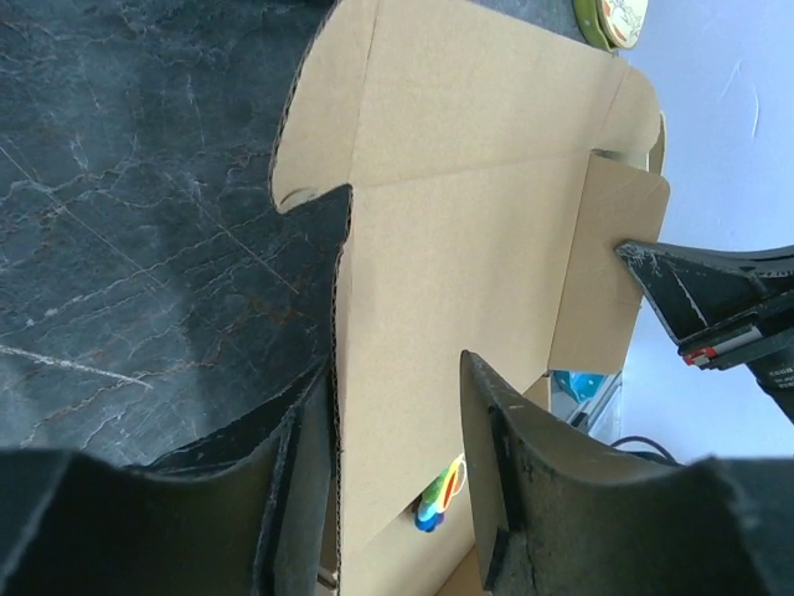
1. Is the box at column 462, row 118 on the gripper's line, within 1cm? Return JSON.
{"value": false}
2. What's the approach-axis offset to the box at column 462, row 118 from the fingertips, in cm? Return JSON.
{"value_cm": 10.7}
